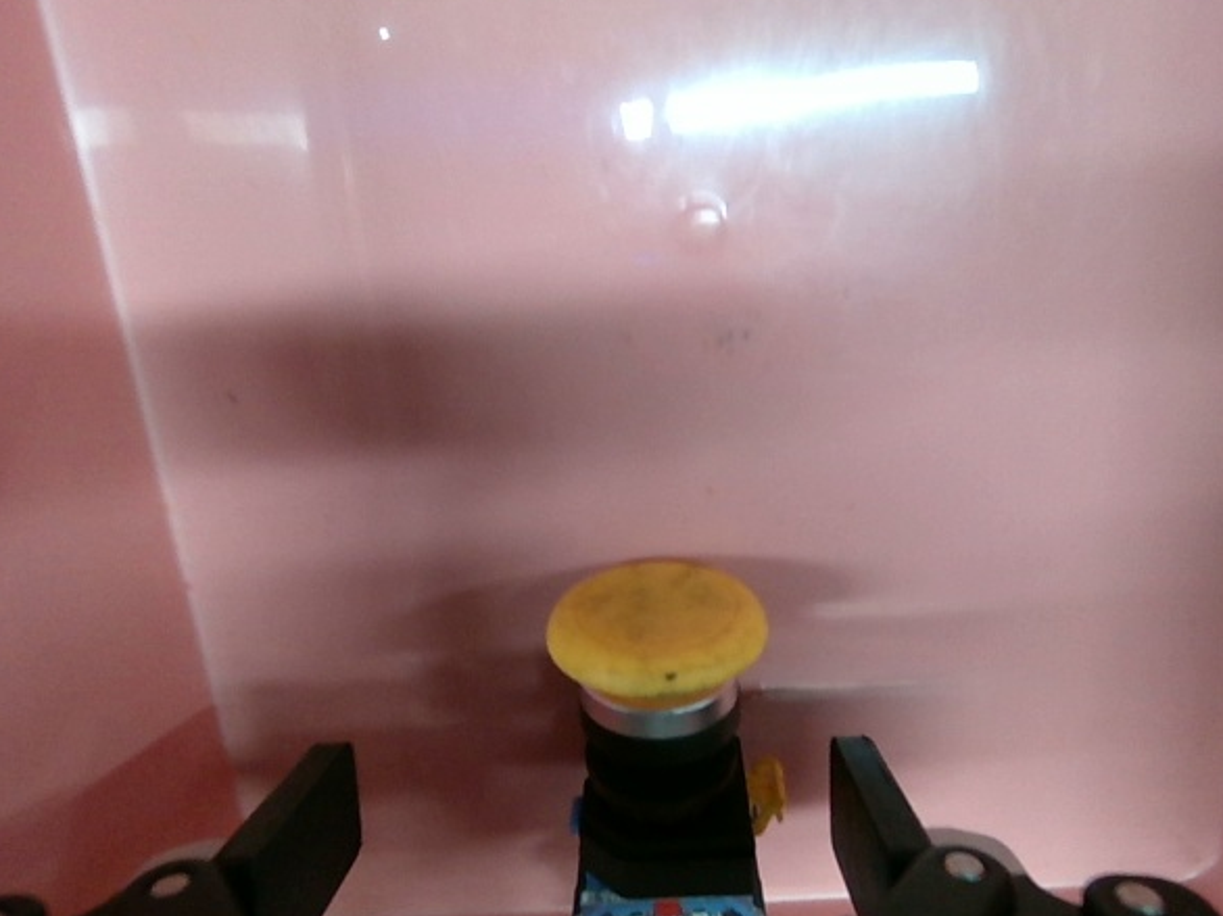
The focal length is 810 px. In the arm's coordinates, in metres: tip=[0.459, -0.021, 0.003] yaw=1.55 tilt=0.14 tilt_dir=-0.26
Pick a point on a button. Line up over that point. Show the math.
Button: pixel (662, 770)
Spot straight below the gripper: (596, 766)
Error right in the picture ≈ 0.014 m
Error up in the picture ≈ 0.010 m
Picture right, in the arm's axes = (cos(yaw), sin(yaw)) = (cos(1.55), sin(1.55)) = (0.021, 1.000)
Picture up, in the arm's axes = (-sin(yaw), cos(yaw)) = (-1.000, 0.021)
Move = error right × picture right + error up × picture up = 0.014 × (0.021, 1.000) + 0.010 × (-1.000, 0.021) = (-0.010, 0.014) m
Target = tip + move = (0.459, -0.021) + (-0.010, 0.014) = (0.449, -0.007) m
Distance to move = √((-0.010)² + 0.014²) = 0.017 m
Lined up before the move (within 0.02 m)? 0.017 < 0.02, so yes
